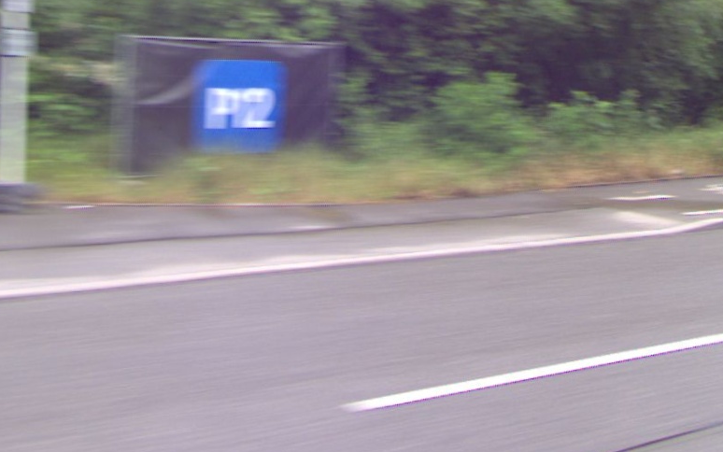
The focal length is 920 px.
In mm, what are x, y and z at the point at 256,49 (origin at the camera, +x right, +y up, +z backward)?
(-1508, 2409, -12874)

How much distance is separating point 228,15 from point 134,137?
2.39 meters

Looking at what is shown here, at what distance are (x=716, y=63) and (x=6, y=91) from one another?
15779 mm

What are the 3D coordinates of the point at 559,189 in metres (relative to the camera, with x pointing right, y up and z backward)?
(2.80, 0.52, -13.36)

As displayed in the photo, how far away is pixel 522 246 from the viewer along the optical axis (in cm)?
955

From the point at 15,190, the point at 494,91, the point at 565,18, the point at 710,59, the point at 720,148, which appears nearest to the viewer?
the point at 15,190

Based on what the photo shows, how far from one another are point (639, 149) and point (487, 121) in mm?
3498

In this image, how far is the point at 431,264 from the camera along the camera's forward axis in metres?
8.34

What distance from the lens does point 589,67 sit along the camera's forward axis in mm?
17867

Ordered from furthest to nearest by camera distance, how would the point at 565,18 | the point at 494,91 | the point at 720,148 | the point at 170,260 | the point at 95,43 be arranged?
the point at 720,148, the point at 565,18, the point at 494,91, the point at 95,43, the point at 170,260

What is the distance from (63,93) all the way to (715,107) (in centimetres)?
1514

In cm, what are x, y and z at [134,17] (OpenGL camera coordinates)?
(-329, 287, -1285)

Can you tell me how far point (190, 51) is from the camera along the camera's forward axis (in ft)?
39.6

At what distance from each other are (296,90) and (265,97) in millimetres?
549

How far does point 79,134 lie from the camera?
40.6 feet

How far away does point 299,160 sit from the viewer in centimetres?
1234

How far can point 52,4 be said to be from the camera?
40.8ft

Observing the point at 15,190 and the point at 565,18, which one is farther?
the point at 565,18

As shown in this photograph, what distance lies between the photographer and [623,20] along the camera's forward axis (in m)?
17.1

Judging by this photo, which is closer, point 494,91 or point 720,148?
point 494,91

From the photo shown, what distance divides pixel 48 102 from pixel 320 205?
3931 mm

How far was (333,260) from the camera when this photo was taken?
27.7 ft

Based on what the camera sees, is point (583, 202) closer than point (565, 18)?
Yes
